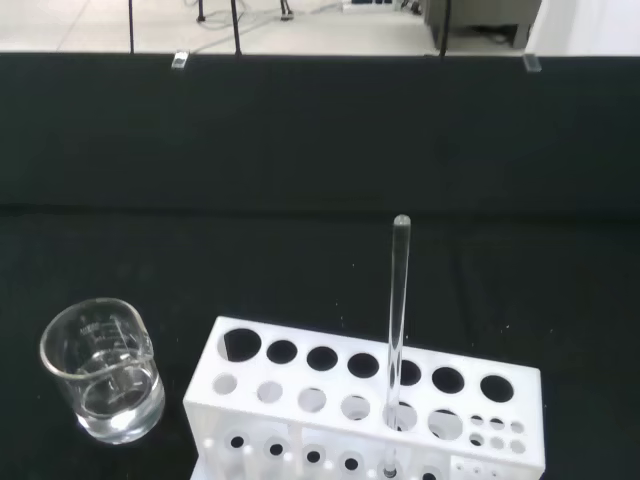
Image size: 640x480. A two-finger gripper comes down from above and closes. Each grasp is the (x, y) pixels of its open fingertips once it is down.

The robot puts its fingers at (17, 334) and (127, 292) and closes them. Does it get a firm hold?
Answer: No

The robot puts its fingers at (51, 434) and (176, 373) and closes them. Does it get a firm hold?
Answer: No

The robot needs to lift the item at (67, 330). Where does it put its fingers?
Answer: [[36, 387], [160, 328]]

